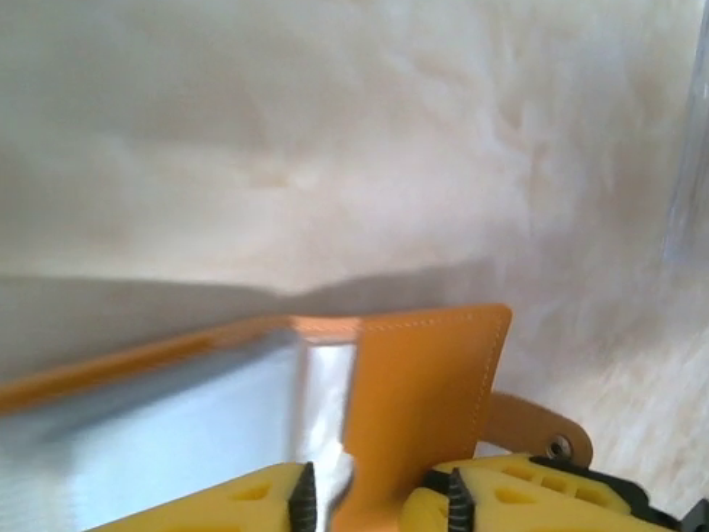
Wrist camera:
Distance of the surface at 286,508 relative to the surface at 672,410?
(1) 9.7 cm
(2) 22.8 cm
(3) 14.9 cm
(4) 35.0 cm
4
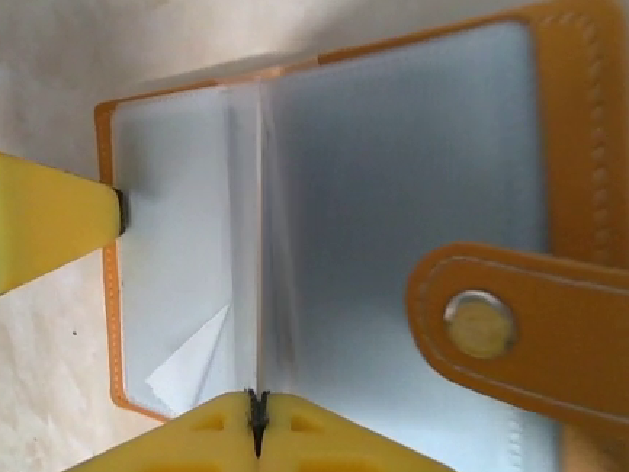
Distance of the surface at 519,281 relative to the surface at 273,42?
(1) 5.1 cm
(2) 14.8 cm
(3) 3.0 cm
(4) 8.7 cm
4
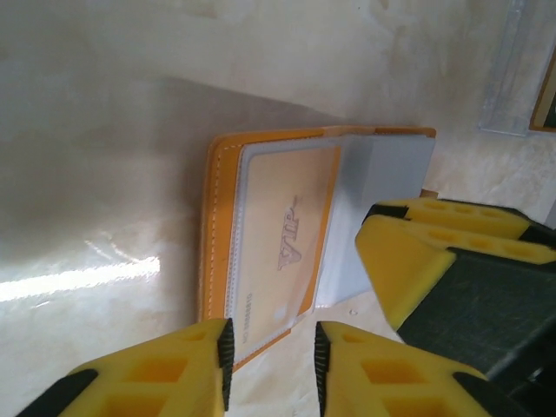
Distance of the surface at 54,368 relative to the surface at 232,257?
(1) 3.6 cm
(2) 7.0 cm
2
